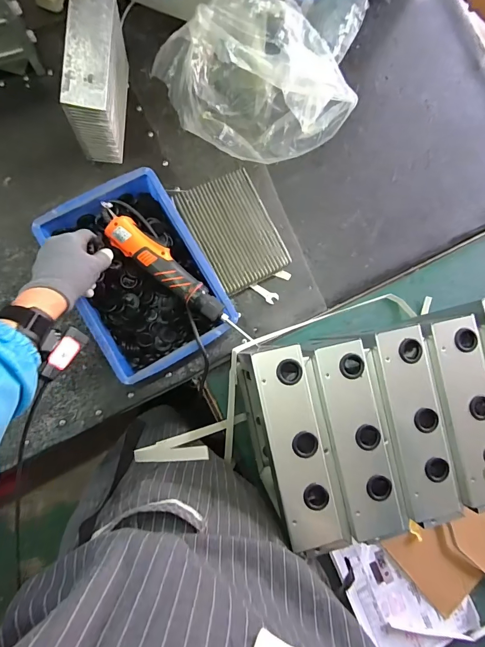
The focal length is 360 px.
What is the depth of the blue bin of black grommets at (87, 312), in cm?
57.9
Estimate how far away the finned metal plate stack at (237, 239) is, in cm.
64.0
